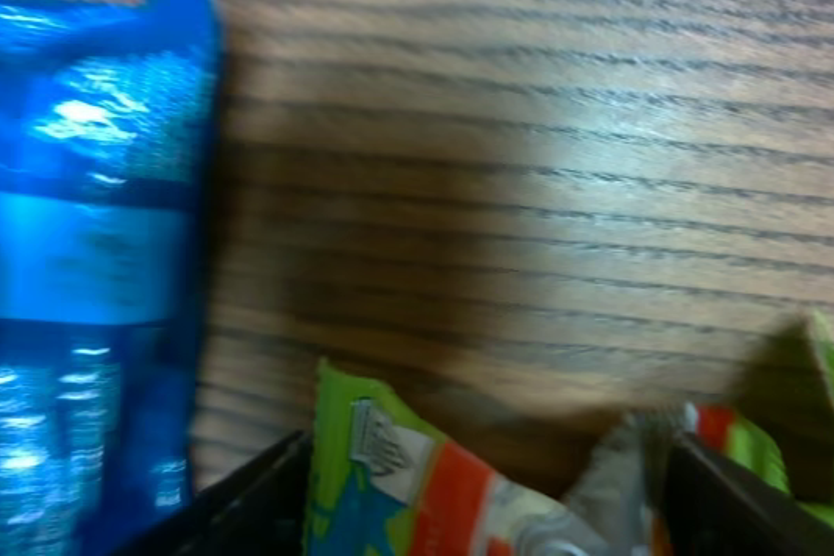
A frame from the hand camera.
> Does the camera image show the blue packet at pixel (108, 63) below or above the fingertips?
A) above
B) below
A)
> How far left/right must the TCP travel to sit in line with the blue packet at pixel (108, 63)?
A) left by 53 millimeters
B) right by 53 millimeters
A)
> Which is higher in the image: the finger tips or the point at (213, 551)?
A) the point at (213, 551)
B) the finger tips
B)
